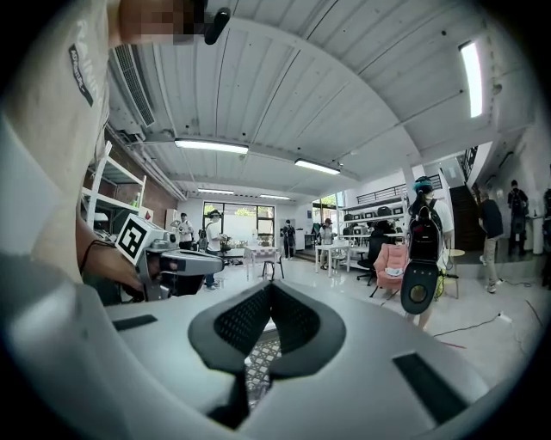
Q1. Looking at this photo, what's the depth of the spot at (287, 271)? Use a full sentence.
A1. Seen from the camera, the spot at (287, 271) lies at a depth of 11.6 ft.

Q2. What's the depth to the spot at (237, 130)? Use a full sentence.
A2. From where the picture was taken, the spot at (237, 130) is about 6.4 ft away.

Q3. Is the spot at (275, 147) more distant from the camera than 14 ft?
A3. No

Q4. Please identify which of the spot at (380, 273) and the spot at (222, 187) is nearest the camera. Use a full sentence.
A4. Comparing the spot at (380, 273) and the spot at (222, 187), the smaller distance from the camera belongs to the spot at (380, 273).

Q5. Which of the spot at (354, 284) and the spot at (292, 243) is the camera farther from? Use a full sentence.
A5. In terms of distance to the camera, between the spot at (354, 284) and the spot at (292, 243) the larger belongs to the spot at (292, 243).

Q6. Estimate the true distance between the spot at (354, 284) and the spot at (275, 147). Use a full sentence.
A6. The spot at (354, 284) and the spot at (275, 147) sit about 10.8 ft from each other.

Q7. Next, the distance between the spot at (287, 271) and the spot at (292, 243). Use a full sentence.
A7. The segment joining the spot at (287, 271) and the spot at (292, 243) has a length of 4.8 ft.

